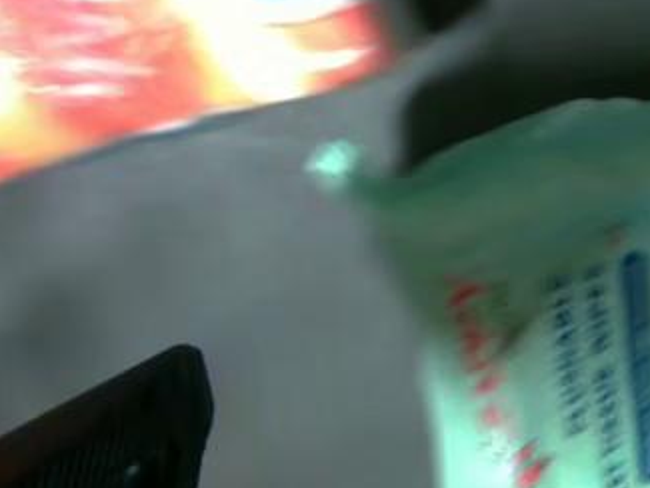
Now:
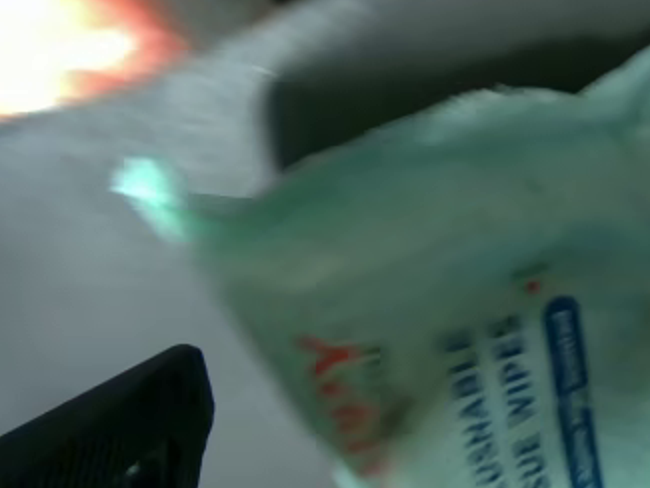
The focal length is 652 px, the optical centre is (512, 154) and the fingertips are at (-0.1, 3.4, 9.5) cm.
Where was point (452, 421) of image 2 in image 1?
[549, 347]
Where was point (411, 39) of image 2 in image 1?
[514, 63]
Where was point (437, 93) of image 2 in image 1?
[543, 101]
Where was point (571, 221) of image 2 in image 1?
[645, 195]
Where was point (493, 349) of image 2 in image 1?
[584, 289]
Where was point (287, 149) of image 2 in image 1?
[417, 142]
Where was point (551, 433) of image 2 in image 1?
[623, 362]
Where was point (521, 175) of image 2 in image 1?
[610, 160]
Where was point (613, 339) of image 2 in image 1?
out of view
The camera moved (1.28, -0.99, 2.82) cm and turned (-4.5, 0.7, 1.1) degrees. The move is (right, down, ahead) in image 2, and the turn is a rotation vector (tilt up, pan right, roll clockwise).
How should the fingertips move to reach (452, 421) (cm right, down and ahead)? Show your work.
Same point in image 1: (549, 347)
Lens distortion: small
Without the rotation = (549, 347) rotated by (4.5, -0.7, -1.1) degrees = (543, 292)
Shift in y = 292 − 421 = -129 px
Pixels from centre = 292 − 154 = 138 px
Depth = (focal length × move down − pixels from centre × move ahead) / shift = (652 × (-0.99) − 138 × 2.82) / (-129) = (-645.48 − 389.16) / (-129) = -1034.64 / (-129) = 8.0 cm
Right of the camera = (x − centre x) × depth / focal length = (452 − 512) × 8.0 / 652 = -0.7 cm
Down from the camera = (y − centre y) × depth / focal length = (421 − 154) × 8.0 / 652 = 3.3 cm
Offset = (right, down, depth) − fingertips = (-0.7, 3.3, 8.0) − (-0.1, 3.4, 9.5) = (-0.6, -0.1, -1.5) cm
Between the fingers? yes
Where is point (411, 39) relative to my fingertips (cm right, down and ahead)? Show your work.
Same point in image 1: (514, 63)
Lens distortion: small
Without the rotation = (514, 63) rotated by (4.5, -0.7, -1.1) degrees = (504, 10)
Shift in x = 504 − 411 = 93 px
Pixels from centre = 504 − 512 = -8 px
Depth = (focal length × move right − pixels from centre × move ahead) / shift = (652 × 1.28 − (-8) × 2.82) / 93 = (834.56 − (-22.56)) / 93 = 857.12 / 93 = 9.2 cm
Right of the camera = (x − centre x) × depth / focal length = (411 − 512) × 9.2 / 652 = -1.4 cm
Down from the camera = (y − centre y) × depth / focal length = (39 − 154) × 9.2 / 652 = -1.6 cm
Offset = (right, down, depth) − fingertips = (-1.4, -1.6, 9.2) − (-0.1, 3.4, 9.5) = (-1.3, -5.0, -0.3) cm
Between the fingers? no
